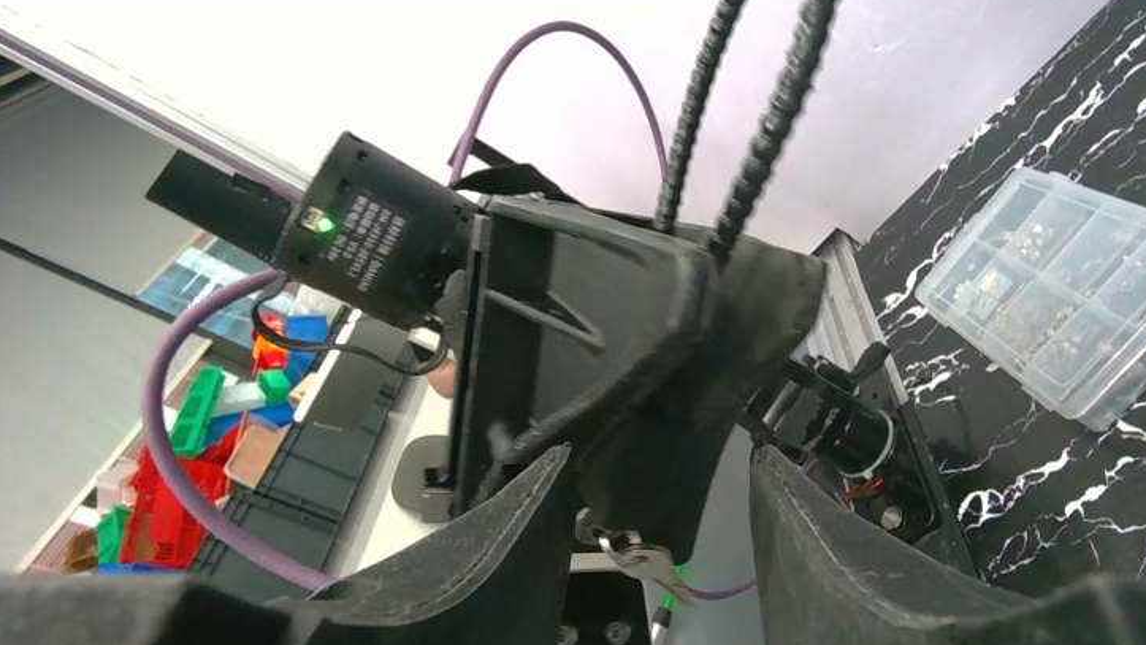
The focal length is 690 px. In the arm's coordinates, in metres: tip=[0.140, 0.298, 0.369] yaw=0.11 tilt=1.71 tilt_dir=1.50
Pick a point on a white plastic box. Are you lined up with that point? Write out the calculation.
White plastic box: at (1081, 281)
Spot straight below the gripper: (633, 448)
Offset right in the picture ~ 0.076 m
Offset up in the picture ~ 0.286 m
Picture right, in the arm's axes = (cos(yaw), sin(yaw)) = (cos(0.11), sin(0.11)) = (0.994, 0.110)
Picture up, in the arm's axes = (-sin(yaw), cos(yaw)) = (-0.110, 0.994)
Move = offset right * picture right + offset up * picture up = 0.076 * (0.994, 0.110) + 0.286 * (-0.110, 0.994) = (0.044, 0.293) m
New position = tip + move = (0.140, 0.298) + (0.044, 0.293) = (0.184, 0.591) m
Length of the move = sqrt(0.044**2 + 0.293**2) = 0.296 m
Lined up (within 0.02 m)? 0.296 >= 0.02, so no
